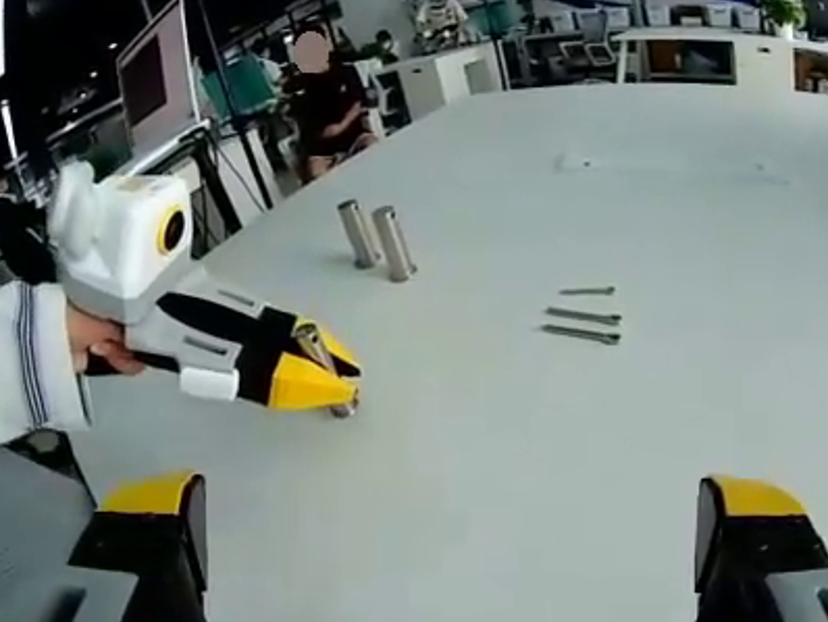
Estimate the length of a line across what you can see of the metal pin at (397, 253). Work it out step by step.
Real size ≈ 6.7 cm
Edge pixels: (384, 206), (405, 280)
Apparent size = √((405 − 384)² + (280 − 206)²) = 77 px
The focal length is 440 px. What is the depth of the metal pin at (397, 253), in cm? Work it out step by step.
Depth = focal length × real size ÷ apparent size = 440 × 6.7 ÷ 77 = 38.3 cm
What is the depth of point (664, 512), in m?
0.158
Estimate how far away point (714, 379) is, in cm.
20.8
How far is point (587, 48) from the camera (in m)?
4.116
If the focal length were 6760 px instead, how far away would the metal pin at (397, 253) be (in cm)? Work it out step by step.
Depth = focal length × real size ÷ apparent size = 6760 × 6.7 ÷ 77 = 588.2 cm
